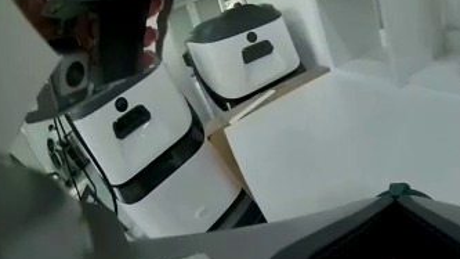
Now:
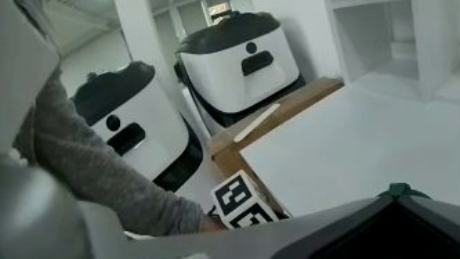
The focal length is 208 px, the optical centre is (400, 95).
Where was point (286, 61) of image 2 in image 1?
[286, 50]
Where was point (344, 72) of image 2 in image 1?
[329, 58]
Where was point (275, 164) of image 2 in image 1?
[249, 140]
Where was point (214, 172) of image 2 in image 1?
[212, 152]
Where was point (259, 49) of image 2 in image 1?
[259, 38]
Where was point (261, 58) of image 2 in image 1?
[261, 47]
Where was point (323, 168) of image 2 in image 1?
[286, 144]
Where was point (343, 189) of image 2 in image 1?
[296, 163]
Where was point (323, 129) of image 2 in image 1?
[298, 110]
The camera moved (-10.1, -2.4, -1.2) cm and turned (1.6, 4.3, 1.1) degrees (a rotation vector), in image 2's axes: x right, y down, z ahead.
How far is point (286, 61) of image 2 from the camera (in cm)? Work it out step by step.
Match in image 1: (286, 50)
Lens distortion: too large to triangulate
Estimated depth ≈ 102.1 cm
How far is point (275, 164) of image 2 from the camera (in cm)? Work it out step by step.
Match in image 1: (249, 140)
Lens distortion: too large to triangulate
Estimated depth ≈ 36.9 cm
